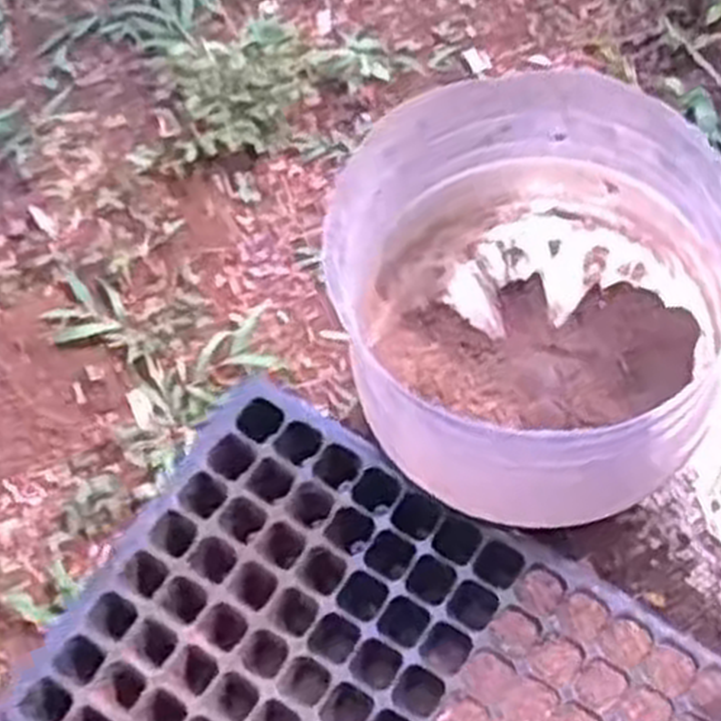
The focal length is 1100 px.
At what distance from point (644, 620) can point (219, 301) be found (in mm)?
1105

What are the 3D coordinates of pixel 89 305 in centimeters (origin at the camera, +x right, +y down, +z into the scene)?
(-37.6, -7.4, 162.4)

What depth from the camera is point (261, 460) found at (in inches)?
29.68

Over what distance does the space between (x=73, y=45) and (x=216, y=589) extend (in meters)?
1.377

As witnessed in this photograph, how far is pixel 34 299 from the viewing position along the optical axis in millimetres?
1622

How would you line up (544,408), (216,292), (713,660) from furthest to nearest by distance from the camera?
(216,292)
(544,408)
(713,660)

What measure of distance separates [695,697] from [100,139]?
4.395 feet

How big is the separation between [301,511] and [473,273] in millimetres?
217

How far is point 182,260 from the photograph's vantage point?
168.7 centimetres

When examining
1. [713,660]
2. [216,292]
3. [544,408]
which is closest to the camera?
[713,660]

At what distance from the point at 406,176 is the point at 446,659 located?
1.006 ft

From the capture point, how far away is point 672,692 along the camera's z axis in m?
0.650

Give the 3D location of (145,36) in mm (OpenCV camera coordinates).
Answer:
(-332, -509, 1846)

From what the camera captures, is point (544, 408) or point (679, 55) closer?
point (544, 408)

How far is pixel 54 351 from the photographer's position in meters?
1.604

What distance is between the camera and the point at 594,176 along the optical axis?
77.0 cm

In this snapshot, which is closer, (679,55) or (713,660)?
(713,660)

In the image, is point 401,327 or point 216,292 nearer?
point 401,327

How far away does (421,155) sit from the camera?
0.692 m

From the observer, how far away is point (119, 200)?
166.6 cm

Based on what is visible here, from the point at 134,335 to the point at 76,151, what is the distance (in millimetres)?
305

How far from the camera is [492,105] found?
692 millimetres

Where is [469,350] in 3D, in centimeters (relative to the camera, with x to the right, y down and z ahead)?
(7.9, -0.7, 79.1)
